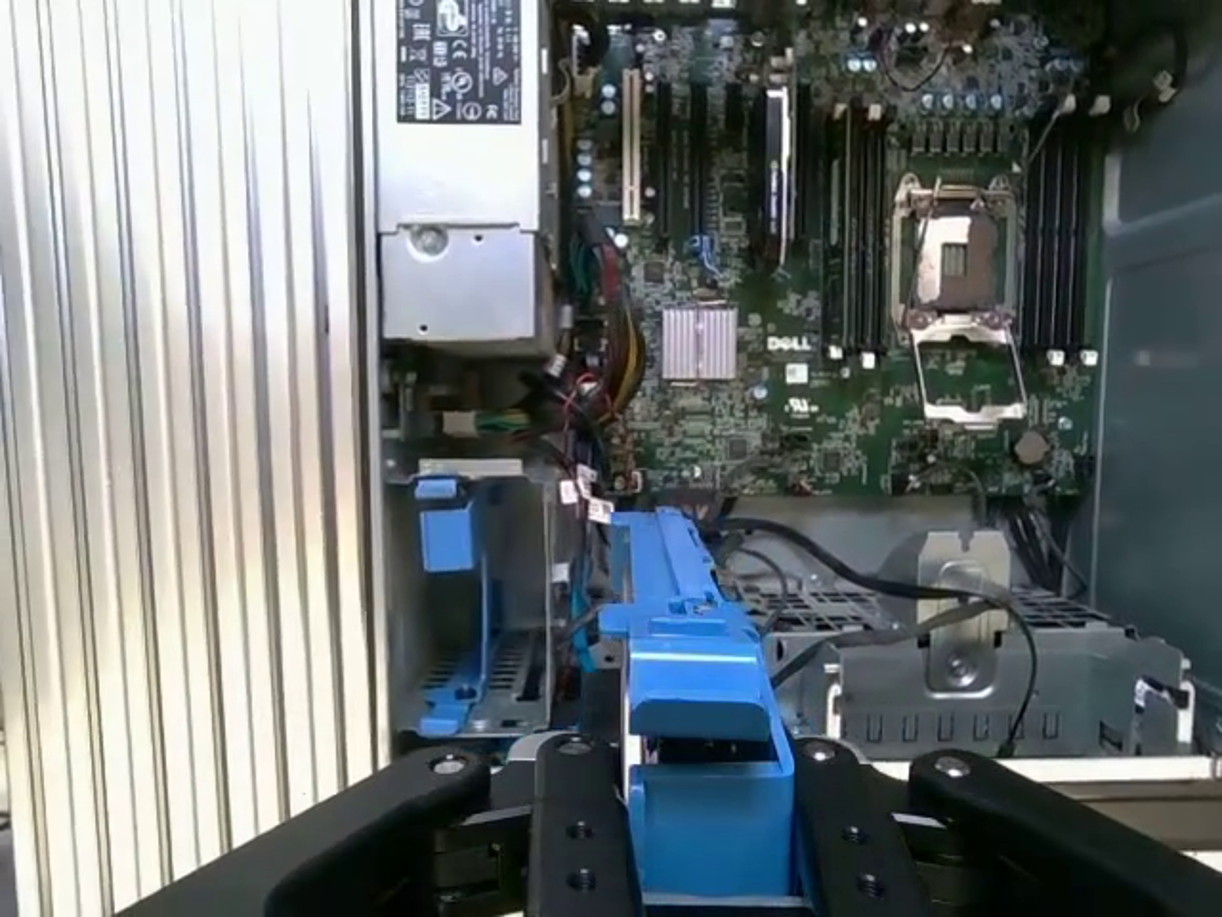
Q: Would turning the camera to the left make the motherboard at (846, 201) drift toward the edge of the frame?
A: Yes
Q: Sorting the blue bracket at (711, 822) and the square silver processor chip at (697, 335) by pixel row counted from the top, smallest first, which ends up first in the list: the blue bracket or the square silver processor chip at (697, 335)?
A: The square silver processor chip
